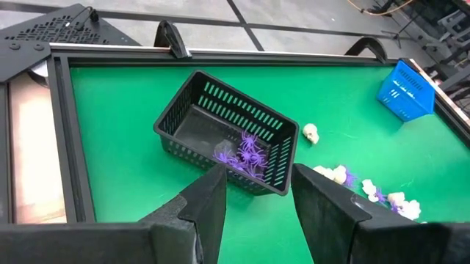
- tcp to the black bin located at 224,132 along the approach axis, how far
In cm, please. No need to be exact. Reply in plain English.
- The black bin located at 224,132 is 22 cm ahead.
- Left or right of the claw is the black bin located at 224,132? Reply in plain English.
- Left, I think.
